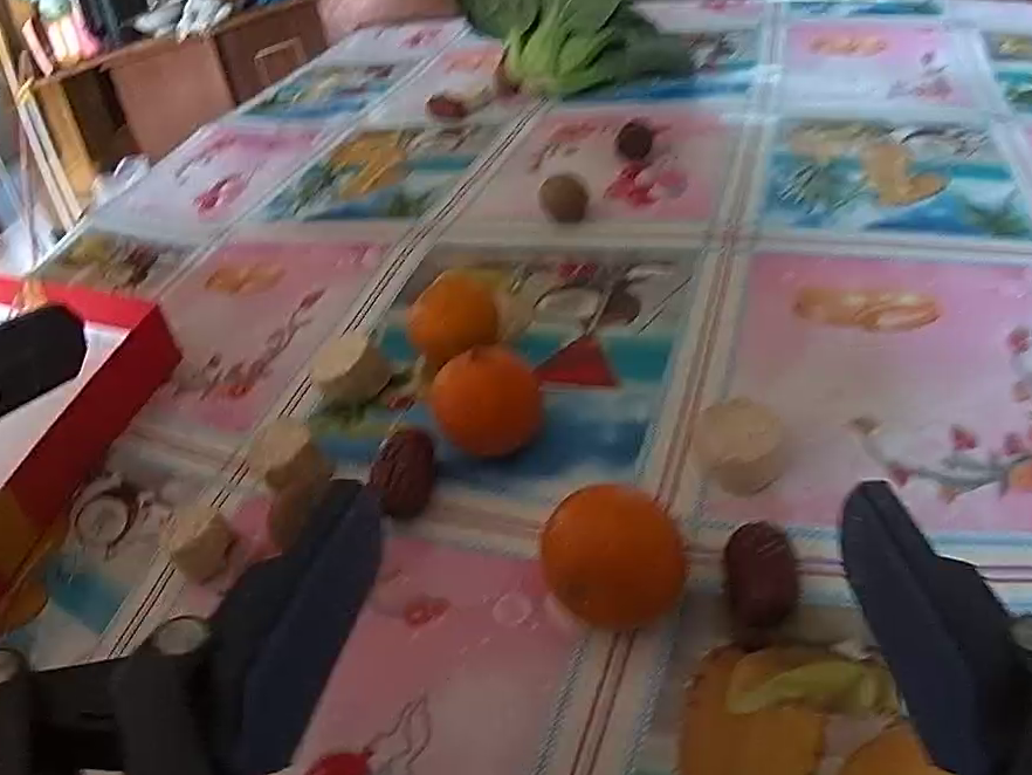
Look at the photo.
### In standard image coordinates, where y grows downward, which of the leafy green vegetable located at x=563, y=18 or the orange located at x=609, y=540 has the larger y value?
A) the orange
B) the leafy green vegetable
A

### Suppose a light puff of air blows the leafy green vegetable located at x=563, y=18 slightly toward the camera's right. Do the leafy green vegetable located at x=563, y=18 and the brown fruit located at x=400, y=477 end up closer together or further apart?
A) further apart
B) closer together
A

### If you subtract the horizontal image position of the leafy green vegetable located at x=563, y=18 from that of the brown fruit located at x=400, y=477, measured from the left edge, is the result positive?
A) yes
B) no
B

